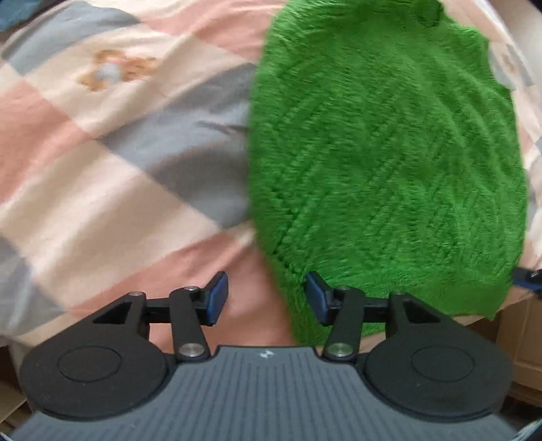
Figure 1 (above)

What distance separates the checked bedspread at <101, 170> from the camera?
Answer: Maybe 0.154 m.
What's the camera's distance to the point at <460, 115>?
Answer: About 0.189 m from the camera.
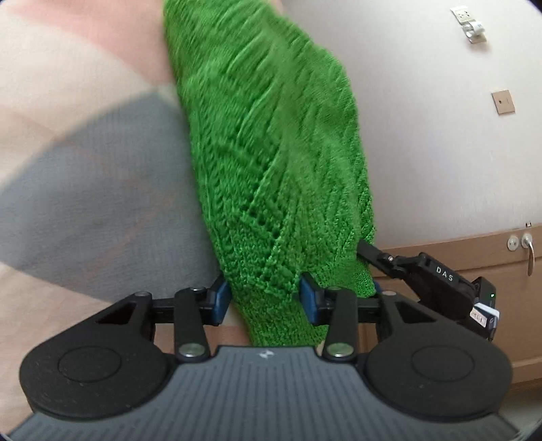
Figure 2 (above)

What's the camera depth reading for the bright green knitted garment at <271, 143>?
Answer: It's about 0.138 m away.
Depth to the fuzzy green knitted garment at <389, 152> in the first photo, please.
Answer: Maybe 0.175 m.
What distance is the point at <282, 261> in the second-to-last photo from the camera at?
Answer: Depth: 0.161 m.
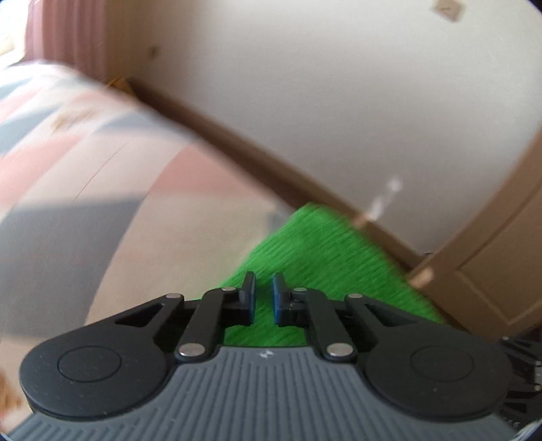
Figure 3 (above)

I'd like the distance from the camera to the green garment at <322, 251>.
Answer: About 0.207 m.
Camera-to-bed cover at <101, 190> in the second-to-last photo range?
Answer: Roughly 0.102 m.
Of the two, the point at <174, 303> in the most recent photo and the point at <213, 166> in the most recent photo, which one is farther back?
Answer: The point at <213, 166> in the most recent photo, it's more distant.
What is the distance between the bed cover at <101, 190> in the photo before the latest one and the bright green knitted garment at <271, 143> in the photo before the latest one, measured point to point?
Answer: It comes to 0.094 m.
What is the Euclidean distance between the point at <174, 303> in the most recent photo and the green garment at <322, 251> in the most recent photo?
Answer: Looks like 0.146 m.
